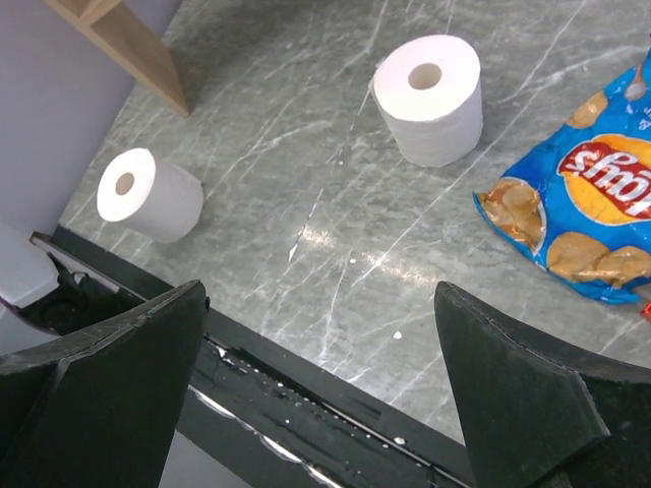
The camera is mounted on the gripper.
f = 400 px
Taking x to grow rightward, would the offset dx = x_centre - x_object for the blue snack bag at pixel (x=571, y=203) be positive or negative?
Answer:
negative
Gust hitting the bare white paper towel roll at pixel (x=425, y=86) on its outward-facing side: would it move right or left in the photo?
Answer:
left
